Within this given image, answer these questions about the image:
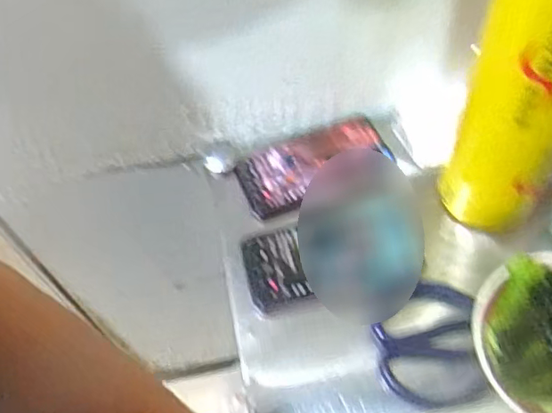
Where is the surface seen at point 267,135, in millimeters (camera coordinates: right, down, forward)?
(-9, -79, 620)

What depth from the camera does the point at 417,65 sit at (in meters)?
0.552

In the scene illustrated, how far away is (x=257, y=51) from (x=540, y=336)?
35.3 cm

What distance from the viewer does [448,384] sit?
458 millimetres

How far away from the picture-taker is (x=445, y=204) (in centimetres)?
55.8

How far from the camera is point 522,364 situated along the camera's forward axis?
1.329ft

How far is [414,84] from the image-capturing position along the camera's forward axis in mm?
571

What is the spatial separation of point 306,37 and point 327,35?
0.020 m

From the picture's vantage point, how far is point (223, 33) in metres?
0.526

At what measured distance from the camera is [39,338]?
301mm

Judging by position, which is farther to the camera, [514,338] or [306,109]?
[306,109]

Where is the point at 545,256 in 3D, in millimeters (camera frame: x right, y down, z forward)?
(220, 41, 451)

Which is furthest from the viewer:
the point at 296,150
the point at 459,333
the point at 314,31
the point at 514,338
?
the point at 296,150

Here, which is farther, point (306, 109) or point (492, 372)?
point (306, 109)

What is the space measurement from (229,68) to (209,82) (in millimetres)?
27

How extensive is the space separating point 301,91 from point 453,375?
31.1 cm

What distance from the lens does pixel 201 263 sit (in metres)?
0.837

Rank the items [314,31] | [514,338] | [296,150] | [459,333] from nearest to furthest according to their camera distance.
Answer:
[514,338] → [459,333] → [314,31] → [296,150]

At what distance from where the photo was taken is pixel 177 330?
1.115 meters

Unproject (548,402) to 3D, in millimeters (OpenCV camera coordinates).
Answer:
(195, 140, 394)

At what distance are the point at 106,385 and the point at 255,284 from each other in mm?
213

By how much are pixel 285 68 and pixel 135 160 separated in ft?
0.659
